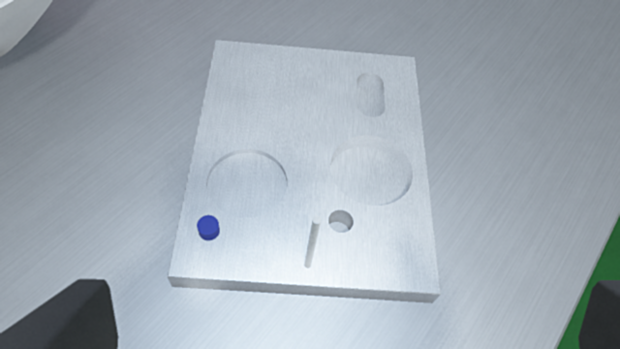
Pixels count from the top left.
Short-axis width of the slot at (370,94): 20 millimetres
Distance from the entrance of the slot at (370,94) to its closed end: 15 millimetres
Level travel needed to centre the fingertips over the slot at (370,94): 208 millimetres
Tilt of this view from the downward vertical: 32°
